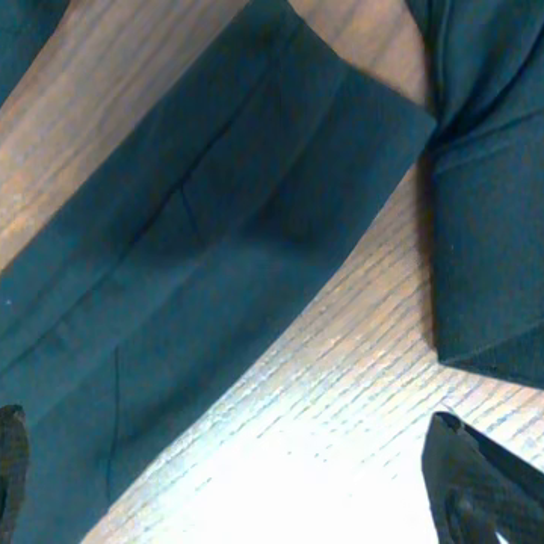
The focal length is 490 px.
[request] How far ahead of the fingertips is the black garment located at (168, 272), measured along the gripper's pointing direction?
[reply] 4.0in
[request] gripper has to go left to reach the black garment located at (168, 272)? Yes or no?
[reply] Yes
